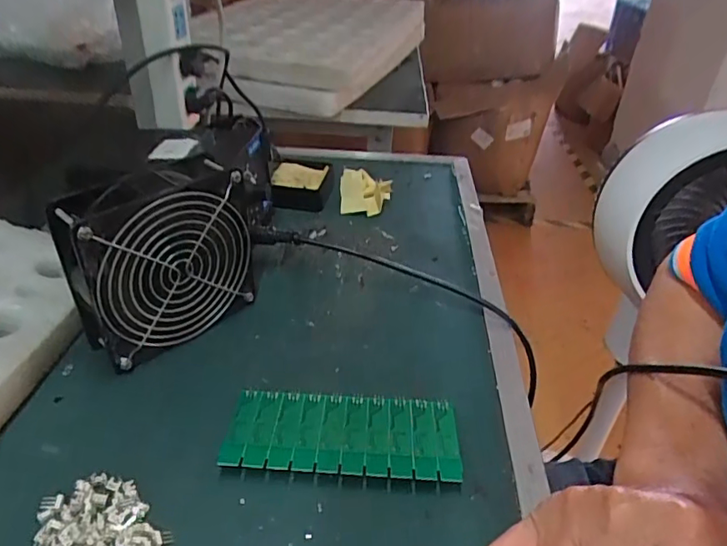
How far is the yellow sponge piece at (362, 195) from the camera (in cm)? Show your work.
Endpoints: (339, 191), (392, 191)
Real size ≈ 5.6 cm
Size in the image = 392 - 339 = 53 px
Focal length ≈ 540 px
Distance from the camera = focal length · real size / size in the image = 540 · 5.6 / 53 = 57.1 cm
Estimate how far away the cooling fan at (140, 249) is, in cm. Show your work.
Endpoints: (49, 227), (257, 154)
Real size ≈ 15.5 cm
Size in the image = √((257 - 49)² + (227 - 154)²) = 220 px
Distance from the camera = focal length · real size / size in the image = 540 · 15.5 / 220 = 38.0 cm
